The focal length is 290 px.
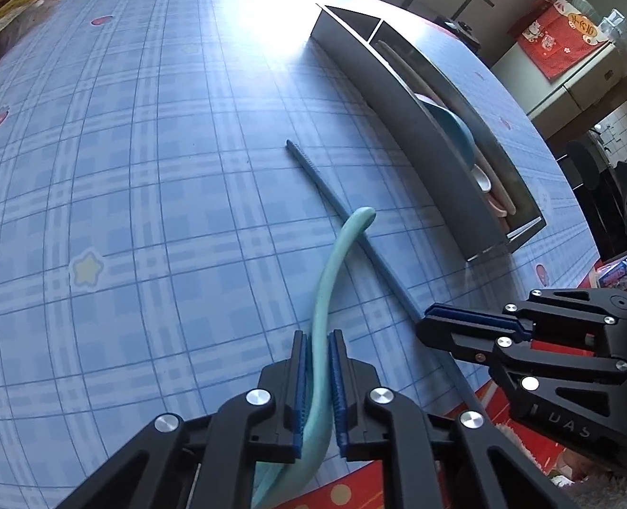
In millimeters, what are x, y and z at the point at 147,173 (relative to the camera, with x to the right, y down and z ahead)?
(-83, -41, 125)

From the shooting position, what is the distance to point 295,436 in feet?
0.21

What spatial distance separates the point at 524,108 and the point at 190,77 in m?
1.92

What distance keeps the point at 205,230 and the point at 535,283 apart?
0.881 feet

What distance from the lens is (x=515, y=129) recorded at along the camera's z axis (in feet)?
1.17

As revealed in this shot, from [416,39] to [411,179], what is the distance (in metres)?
0.36

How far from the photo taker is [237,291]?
0.12 meters

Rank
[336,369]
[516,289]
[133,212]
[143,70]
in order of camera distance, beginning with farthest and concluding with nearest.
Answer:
[516,289] > [143,70] > [133,212] > [336,369]

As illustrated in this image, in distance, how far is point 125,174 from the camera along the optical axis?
12.1 cm

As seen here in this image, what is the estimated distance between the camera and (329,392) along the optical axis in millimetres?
103

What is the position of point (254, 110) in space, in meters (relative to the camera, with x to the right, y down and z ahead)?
(-0.037, -0.090, 0.165)

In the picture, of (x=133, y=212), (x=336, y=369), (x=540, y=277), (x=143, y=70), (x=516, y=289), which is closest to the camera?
(x=336, y=369)

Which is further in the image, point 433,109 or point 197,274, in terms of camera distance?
point 433,109

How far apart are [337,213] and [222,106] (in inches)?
3.85

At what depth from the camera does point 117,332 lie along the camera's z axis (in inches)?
3.75

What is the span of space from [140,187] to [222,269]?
0.196ft

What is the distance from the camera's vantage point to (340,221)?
154mm

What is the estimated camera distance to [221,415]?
0.07m

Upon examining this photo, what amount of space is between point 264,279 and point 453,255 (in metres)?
0.12

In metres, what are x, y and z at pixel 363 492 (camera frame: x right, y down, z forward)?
(0.023, 0.110, 0.101)

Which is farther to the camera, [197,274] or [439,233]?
[439,233]

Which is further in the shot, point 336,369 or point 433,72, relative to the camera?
point 433,72

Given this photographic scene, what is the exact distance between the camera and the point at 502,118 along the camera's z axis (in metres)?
0.35
